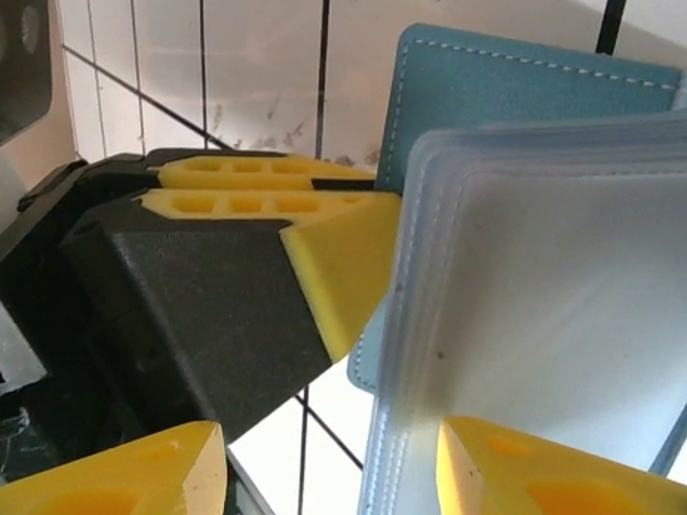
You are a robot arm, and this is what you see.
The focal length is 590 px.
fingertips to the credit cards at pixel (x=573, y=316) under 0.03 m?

No.

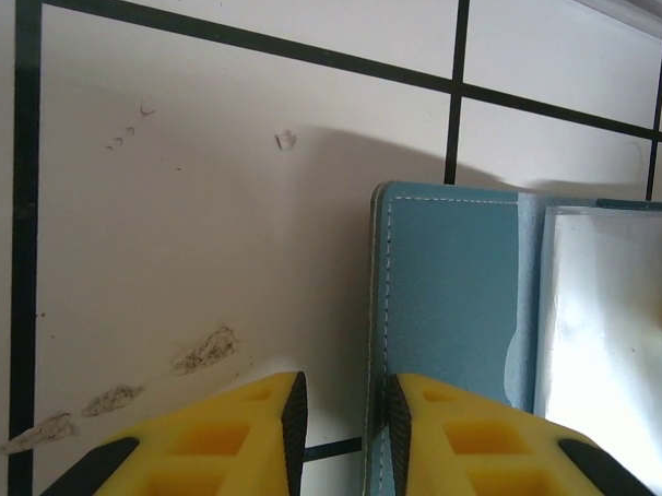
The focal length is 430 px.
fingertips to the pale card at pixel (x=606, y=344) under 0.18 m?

Yes.

